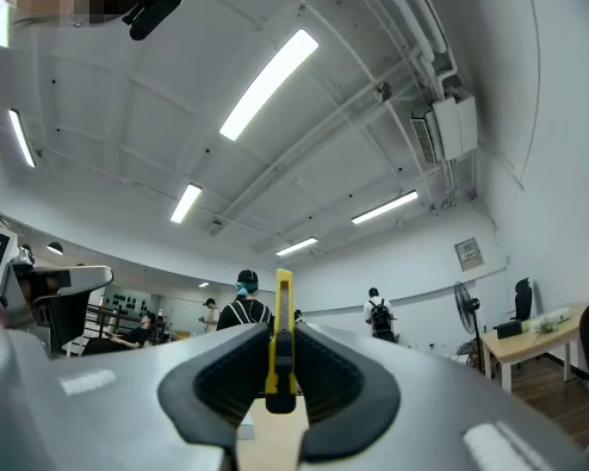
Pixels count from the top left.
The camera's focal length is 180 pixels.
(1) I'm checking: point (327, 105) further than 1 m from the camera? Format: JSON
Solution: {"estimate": true}
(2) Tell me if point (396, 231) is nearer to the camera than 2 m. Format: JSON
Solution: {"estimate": false}
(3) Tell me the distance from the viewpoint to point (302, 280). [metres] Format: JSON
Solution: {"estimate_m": 5.77}
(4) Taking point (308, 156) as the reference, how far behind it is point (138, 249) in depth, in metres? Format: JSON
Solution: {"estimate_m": 0.56}
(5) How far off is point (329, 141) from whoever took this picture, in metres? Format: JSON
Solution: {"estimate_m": 2.37}
